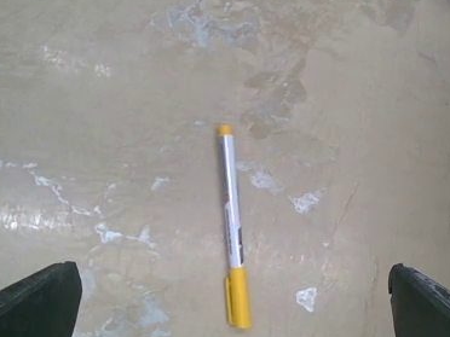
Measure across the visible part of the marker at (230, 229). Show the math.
Real size ≈ 14.1 cm
Edge pixels: (220, 126), (240, 328)
Size in pixels = √((240 - 220)² + (328 - 126)²) = 203 px
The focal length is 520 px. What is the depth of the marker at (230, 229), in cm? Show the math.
Distance from the camera = focal length × real size / size in pixels = 520 × 14.1 / 203 = 36.1 cm
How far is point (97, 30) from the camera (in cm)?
36.1
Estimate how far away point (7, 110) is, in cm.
33.9
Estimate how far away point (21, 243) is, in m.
0.331
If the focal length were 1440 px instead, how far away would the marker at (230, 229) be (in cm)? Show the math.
Distance from the camera = focal length × real size / size in pixels = 1440 × 14.1 / 203 = 100.0 cm
